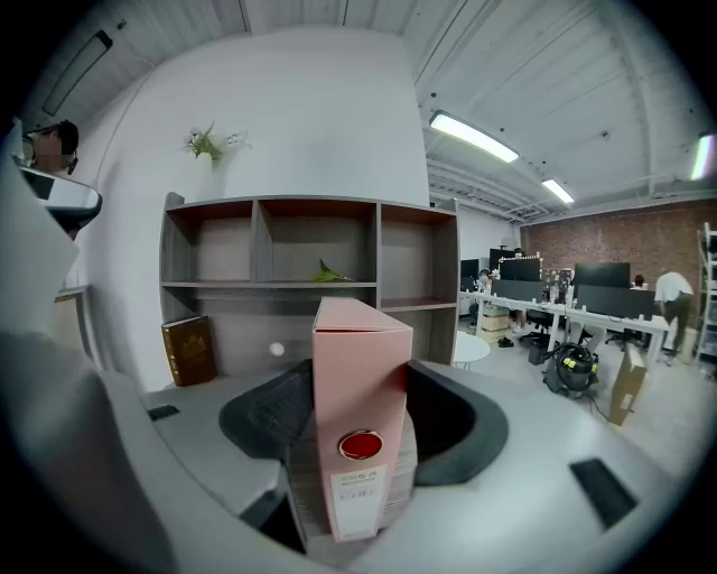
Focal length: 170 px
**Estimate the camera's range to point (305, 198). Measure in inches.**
It's roughly 15.0 in from the lens.

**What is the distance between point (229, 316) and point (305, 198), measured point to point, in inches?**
17.6 in

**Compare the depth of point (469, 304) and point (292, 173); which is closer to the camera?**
Point (292, 173) sits closer.

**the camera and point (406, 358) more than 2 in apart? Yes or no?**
Yes

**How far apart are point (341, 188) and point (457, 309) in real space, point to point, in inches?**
It's about 21.5 in.

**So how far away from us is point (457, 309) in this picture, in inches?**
I'd estimate 18.7 in.

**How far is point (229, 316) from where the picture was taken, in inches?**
Maybe 18.5 in.

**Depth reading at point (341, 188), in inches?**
Point (341, 188) sits about 20.9 in away.

